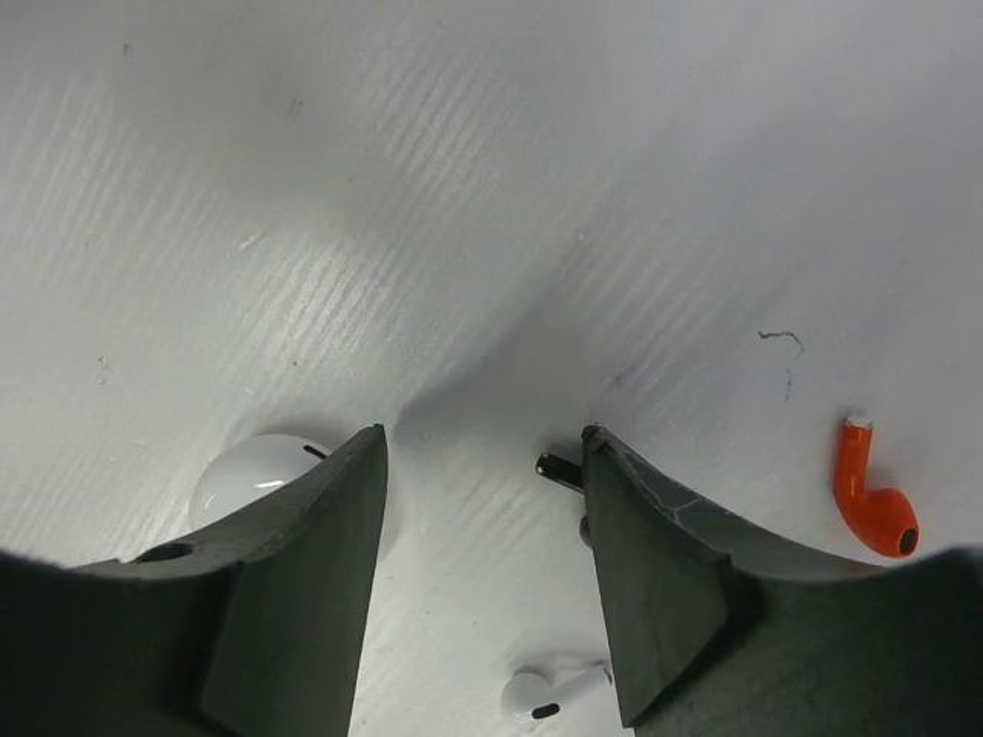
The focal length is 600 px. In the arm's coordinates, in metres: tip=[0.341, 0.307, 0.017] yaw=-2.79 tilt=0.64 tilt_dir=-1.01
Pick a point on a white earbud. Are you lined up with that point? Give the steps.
White earbud: pixel (541, 694)
Where the gripper would land if lowered straight down: (487, 430)
Offset right in the picture ≈ 0.017 m
Offset up in the picture ≈ -0.075 m
Picture right, in the arm's axes = (cos(yaw), sin(yaw)) = (cos(-2.79), sin(-2.79)) = (-0.939, -0.344)
Picture up, in the arm's axes = (-sin(yaw), cos(yaw)) = (0.344, -0.939)
Move = offset right * picture right + offset up * picture up = 0.017 * (-0.939, -0.344) + (-0.075) * (0.344, -0.939) = (-0.042, 0.065) m
Goal = tip + move = (0.341, 0.307) + (-0.042, 0.065) = (0.299, 0.372) m
Length of the move = sqrt((-0.042)^2 + 0.065^2) = 0.077 m
Lined up (within 0.02 m)? 0.077 >= 0.02, so no
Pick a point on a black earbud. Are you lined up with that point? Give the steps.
Black earbud: pixel (559, 465)
Where the gripper would land if lowered straight down: (487, 430)
Offset right in the picture ≈ 0.019 m
Offset up in the picture ≈ -0.008 m
Picture right, in the arm's axes = (cos(yaw), sin(yaw)) = (cos(-2.79), sin(-2.79)) = (-0.939, -0.344)
Picture up, in the arm's axes = (-sin(yaw), cos(yaw)) = (0.344, -0.939)
Move = offset right * picture right + offset up * picture up = 0.019 * (-0.939, -0.344) + (-0.008) * (0.344, -0.939) = (-0.021, 0.001) m
Goal = tip + move = (0.341, 0.307) + (-0.021, 0.001) = (0.320, 0.308) m
Length of the move = sqrt((-0.021)^2 + 0.001^2) = 0.021 m
Lined up (within 0.02 m)? 0.021 >= 0.02, so no
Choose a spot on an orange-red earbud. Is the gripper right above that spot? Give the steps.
Orange-red earbud: pixel (873, 502)
Where the gripper would land if lowered straight down: (487, 430)
Offset right in the picture ≈ 0.092 m
Offset up in the picture ≈ -0.010 m
Picture right, in the arm's axes = (cos(yaw), sin(yaw)) = (cos(-2.79), sin(-2.79)) = (-0.939, -0.344)
Picture up, in the arm's axes = (-sin(yaw), cos(yaw)) = (0.344, -0.939)
Move = offset right * picture right + offset up * picture up = 0.092 * (-0.939, -0.344) + (-0.010) * (0.344, -0.939) = (-0.090, -0.022) m
Goal = tip + move = (0.341, 0.307) + (-0.090, -0.022) = (0.251, 0.285) m
Length of the move = sqrt((-0.090)^2 + (-0.022)^2) = 0.093 m
Lined up (within 0.02 m)? 0.093 >= 0.02, so no
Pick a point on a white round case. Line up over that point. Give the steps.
White round case: pixel (261, 470)
Where the gripper would land if lowered straight down: (487, 430)
Offset right in the picture ≈ -0.054 m
Offset up in the picture ≈ -0.009 m
Picture right, in the arm's axes = (cos(yaw), sin(yaw)) = (cos(-2.79), sin(-2.79)) = (-0.939, -0.344)
Picture up, in the arm's axes = (-sin(yaw), cos(yaw)) = (0.344, -0.939)
Move = offset right * picture right + offset up * picture up = -0.054 * (-0.939, -0.344) + (-0.009) * (0.344, -0.939) = (0.048, 0.027) m
Goal = tip + move = (0.341, 0.307) + (0.048, 0.027) = (0.389, 0.334) m
Length of the move = sqrt(0.048^2 + 0.027^2) = 0.055 m
Lined up to begin with (within 0.02 m)? 0.055 >= 0.02, so no
